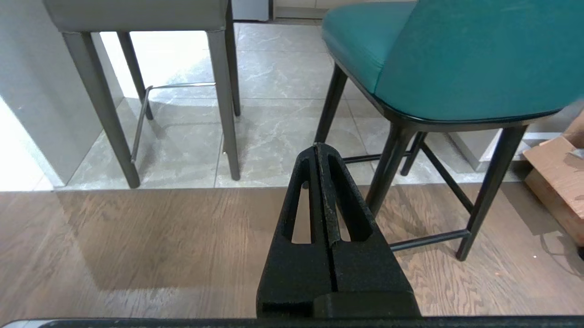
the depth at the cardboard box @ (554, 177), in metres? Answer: Roughly 0.895 m.
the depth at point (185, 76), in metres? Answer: Roughly 1.542 m.
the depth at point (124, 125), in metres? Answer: Roughly 1.221 m.
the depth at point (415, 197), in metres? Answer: Roughly 1.009 m.
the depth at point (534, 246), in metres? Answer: Roughly 0.902 m.
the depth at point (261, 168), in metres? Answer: Roughly 1.081 m.
